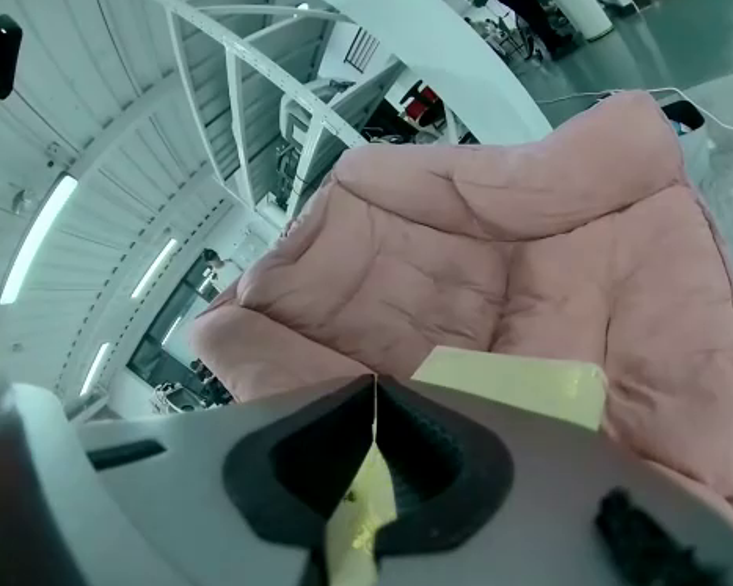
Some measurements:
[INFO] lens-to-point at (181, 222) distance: 338 centimetres
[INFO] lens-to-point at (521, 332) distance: 38 centimetres
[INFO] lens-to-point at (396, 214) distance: 55 centimetres
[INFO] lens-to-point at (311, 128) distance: 69 centimetres
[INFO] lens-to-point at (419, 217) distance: 52 centimetres
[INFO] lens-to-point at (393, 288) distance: 49 centimetres
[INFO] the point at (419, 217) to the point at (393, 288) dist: 18 centimetres
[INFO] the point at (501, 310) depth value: 44 centimetres
